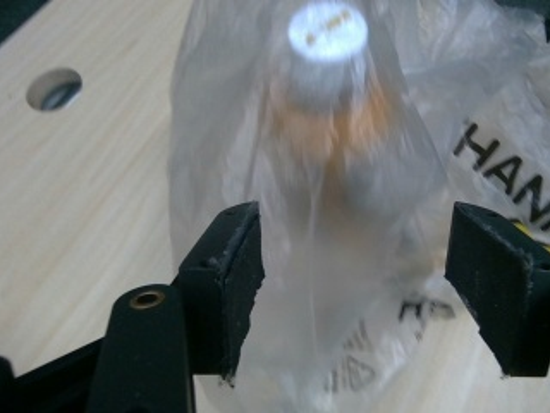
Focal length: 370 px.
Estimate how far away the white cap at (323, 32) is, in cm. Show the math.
Actual span ≈ 2.7 cm
Edge pixels: (289, 32), (366, 32)
Span in pixels = 366 − 289 = 77 px
Distance from the camera = focal length × actual span ÷ span in pixels = 370 × 2.7 ÷ 77 = 13.0 cm
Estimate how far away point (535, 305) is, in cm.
7.1
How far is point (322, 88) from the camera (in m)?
0.14
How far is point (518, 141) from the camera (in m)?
0.24
